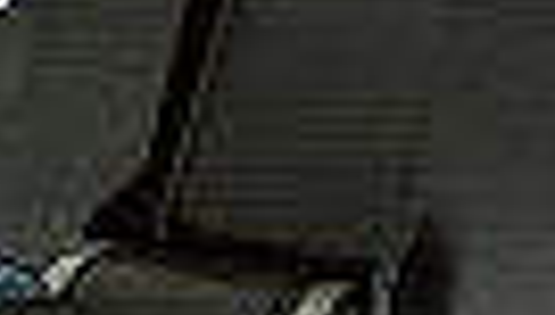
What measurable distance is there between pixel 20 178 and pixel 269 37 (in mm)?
207

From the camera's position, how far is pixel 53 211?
0.555 m

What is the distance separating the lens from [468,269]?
0.411 m

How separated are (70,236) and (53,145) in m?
0.071

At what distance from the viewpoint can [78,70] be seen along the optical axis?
576 millimetres

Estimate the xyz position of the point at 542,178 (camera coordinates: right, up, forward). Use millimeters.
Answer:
(150, -12, 406)

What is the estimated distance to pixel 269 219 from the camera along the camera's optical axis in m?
0.507

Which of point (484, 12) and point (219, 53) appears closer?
point (484, 12)

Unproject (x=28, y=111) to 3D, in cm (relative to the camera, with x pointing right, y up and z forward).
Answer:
(-18.0, 3.4, 58.8)

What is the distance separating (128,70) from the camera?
0.555m

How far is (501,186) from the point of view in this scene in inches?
16.27

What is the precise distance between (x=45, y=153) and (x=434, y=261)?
303mm

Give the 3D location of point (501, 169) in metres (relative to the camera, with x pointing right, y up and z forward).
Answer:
(0.128, -0.007, 0.415)

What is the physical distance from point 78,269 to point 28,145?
17.5cm

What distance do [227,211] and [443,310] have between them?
17.6 centimetres

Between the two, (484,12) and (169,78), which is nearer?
(484,12)

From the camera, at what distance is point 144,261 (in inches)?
16.97

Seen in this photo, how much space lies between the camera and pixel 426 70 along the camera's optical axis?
0.485 meters

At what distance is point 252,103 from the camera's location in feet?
1.778

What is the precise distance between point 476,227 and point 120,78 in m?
0.281
